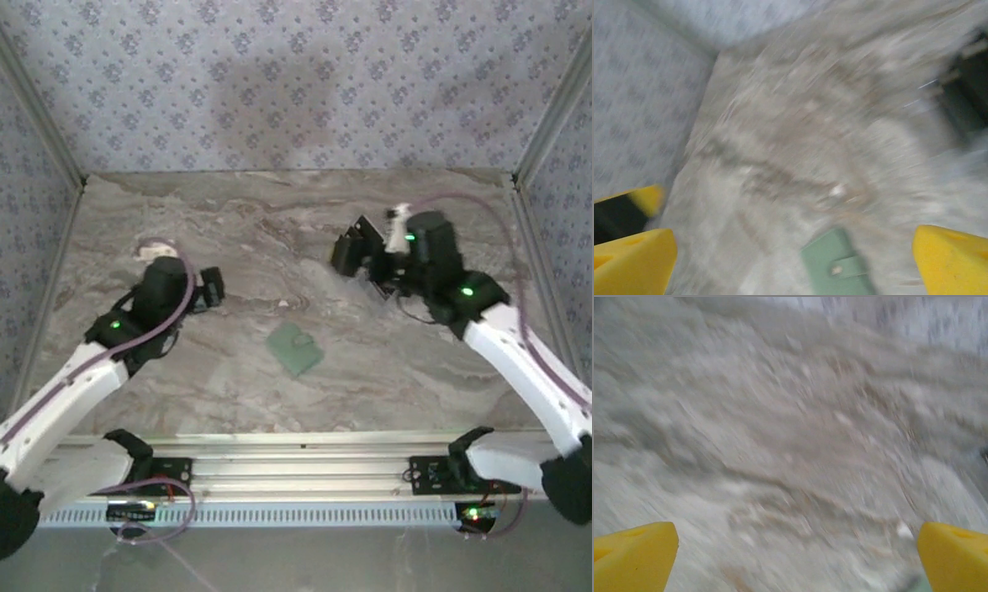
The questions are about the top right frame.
the pale stud @ (836, 269) depth - 0.332 meters
estimated depth of the point at (651, 127) - 0.695 meters
the point at (778, 248) camera depth - 0.403 meters
the point at (930, 39) depth estimate - 0.362 meters
camera range to the point at (749, 271) - 0.423 meters
straight-line distance the pale stud @ (836, 269) to the point at (917, 112) - 0.248 meters
